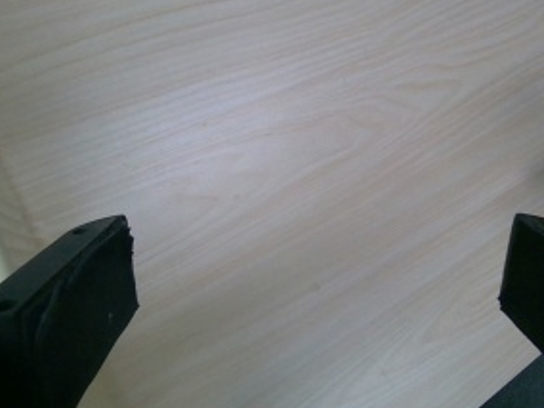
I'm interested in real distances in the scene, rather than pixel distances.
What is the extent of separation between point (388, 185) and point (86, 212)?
215mm

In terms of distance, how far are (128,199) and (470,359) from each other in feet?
0.937

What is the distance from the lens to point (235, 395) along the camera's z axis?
27.0 cm

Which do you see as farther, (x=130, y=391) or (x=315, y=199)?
(x=315, y=199)

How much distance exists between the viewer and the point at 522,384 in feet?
1.101

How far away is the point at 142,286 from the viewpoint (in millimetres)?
260

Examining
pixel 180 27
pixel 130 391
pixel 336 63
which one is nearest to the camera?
pixel 130 391

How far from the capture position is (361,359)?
29.8 cm

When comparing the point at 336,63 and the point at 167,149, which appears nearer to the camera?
the point at 167,149

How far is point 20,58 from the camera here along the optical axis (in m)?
0.253

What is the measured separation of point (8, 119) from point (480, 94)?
357 millimetres

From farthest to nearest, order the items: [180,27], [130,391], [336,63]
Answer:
1. [336,63]
2. [180,27]
3. [130,391]

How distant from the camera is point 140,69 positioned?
0.899ft

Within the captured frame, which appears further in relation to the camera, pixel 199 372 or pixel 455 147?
pixel 455 147

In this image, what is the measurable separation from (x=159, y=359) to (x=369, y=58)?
0.879ft

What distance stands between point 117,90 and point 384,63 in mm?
204

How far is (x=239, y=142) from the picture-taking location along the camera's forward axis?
289 mm

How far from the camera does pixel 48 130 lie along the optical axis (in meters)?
0.253

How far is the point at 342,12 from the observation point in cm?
32.4

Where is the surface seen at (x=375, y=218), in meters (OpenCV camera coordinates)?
(0.078, 0.011, 0.314)

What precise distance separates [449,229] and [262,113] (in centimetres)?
17.6

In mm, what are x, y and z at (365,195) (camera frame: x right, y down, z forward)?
(71, -7, 313)

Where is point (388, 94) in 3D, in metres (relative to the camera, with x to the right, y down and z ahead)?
(0.093, -0.087, 0.329)
